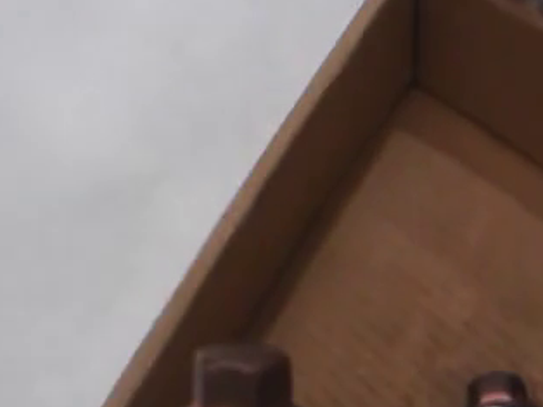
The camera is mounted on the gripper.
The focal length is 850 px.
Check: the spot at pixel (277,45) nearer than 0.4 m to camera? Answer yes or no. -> yes
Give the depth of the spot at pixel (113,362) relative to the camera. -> 0.216 m
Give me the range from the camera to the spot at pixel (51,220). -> 0.236 m
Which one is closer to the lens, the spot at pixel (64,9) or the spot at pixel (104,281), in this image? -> the spot at pixel (104,281)
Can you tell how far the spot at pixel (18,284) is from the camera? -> 0.226 m
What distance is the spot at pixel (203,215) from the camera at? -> 0.237 m
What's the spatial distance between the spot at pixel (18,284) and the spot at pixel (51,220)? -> 0.021 m
